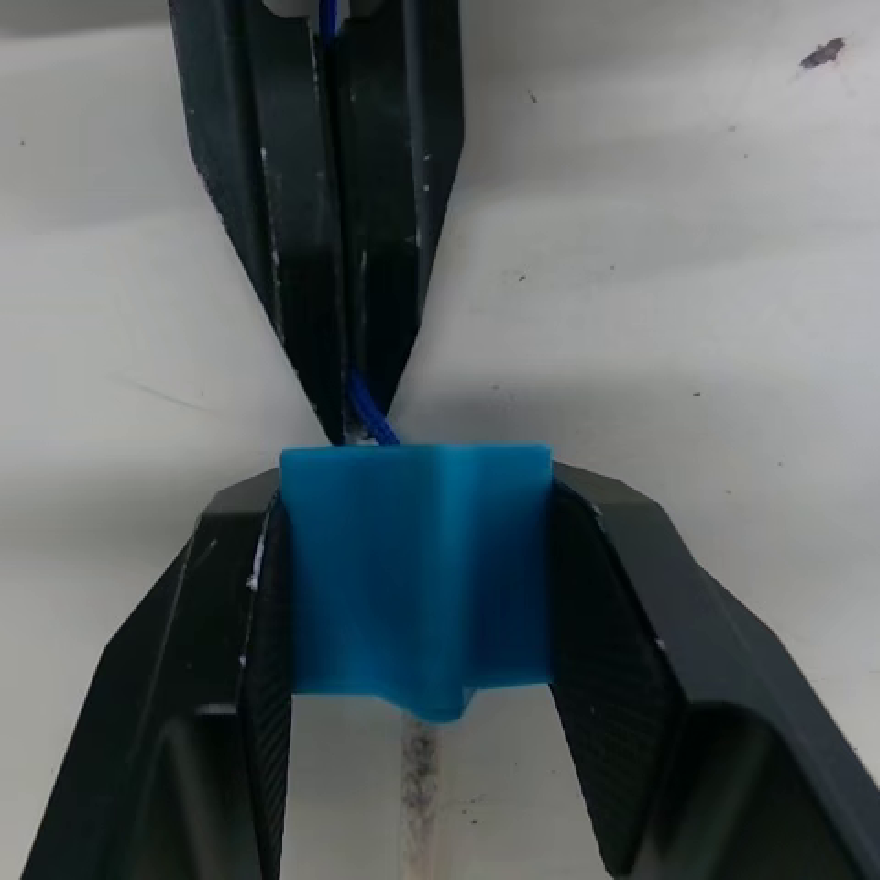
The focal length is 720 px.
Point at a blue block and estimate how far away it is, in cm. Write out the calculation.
Pixel: (420, 609)
Edge pixels: (416, 446), (416, 714)
Span in the image = 714 - 446 = 268 px
True span ≈ 3.0 cm
Distance from the camera = focal length × true span / span in the image = 720 × 3.0 / 268 = 8.1 cm
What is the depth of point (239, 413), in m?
0.104
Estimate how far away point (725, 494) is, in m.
0.103
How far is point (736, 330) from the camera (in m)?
0.106
